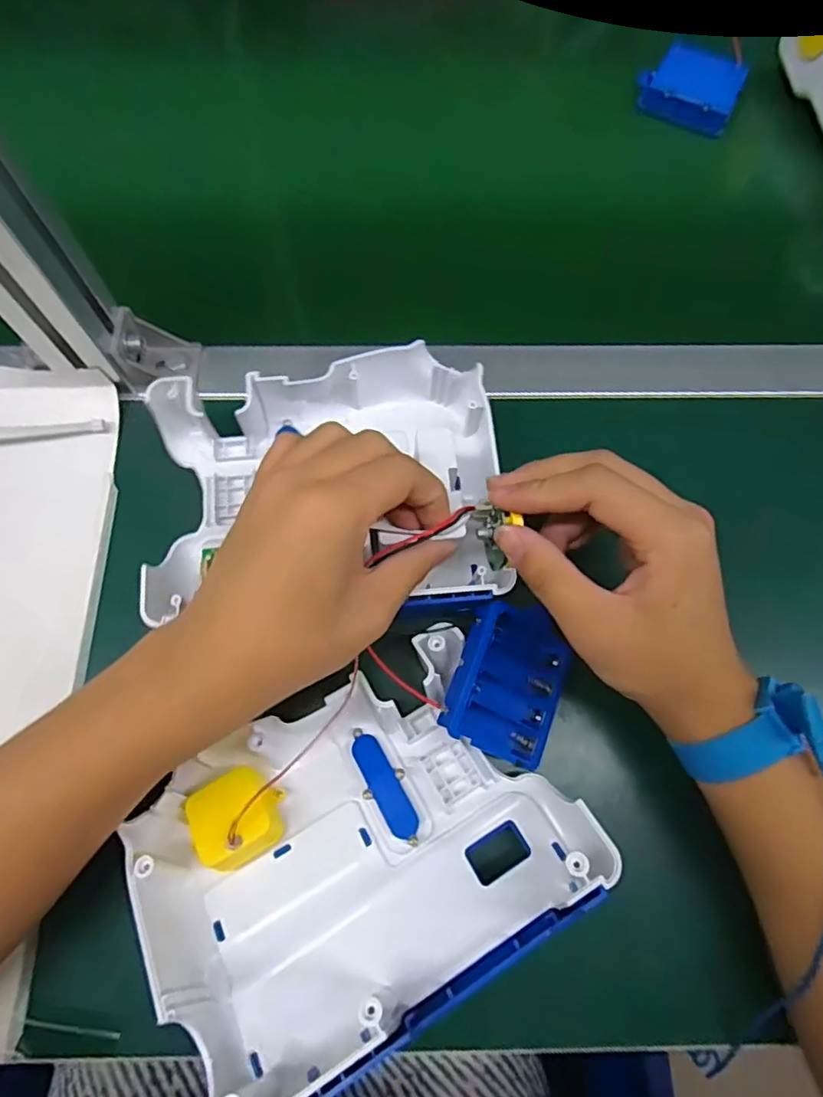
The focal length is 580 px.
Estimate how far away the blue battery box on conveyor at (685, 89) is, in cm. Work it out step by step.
Opposite edges: (640, 75), (734, 109)
Actual size ≈ 8.0 cm
Apparent size = sqrt((734 - 640)^2 + (109 - 75)^2) = 100 px
Depth = focal length * actual size / apparent size = 580 * 8.0 / 100 = 46.4 cm
